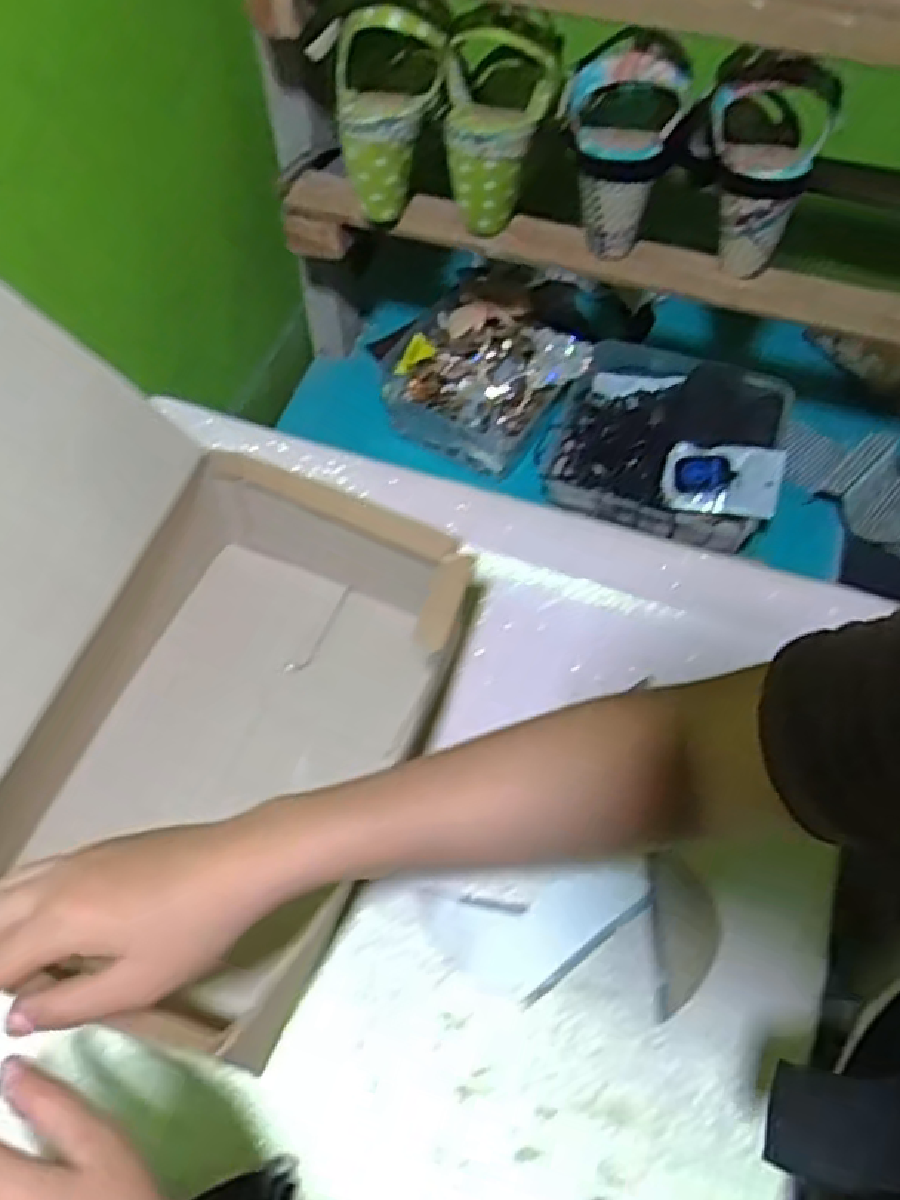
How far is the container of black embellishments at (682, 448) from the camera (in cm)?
86.9
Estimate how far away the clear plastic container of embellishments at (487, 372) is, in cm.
92.2
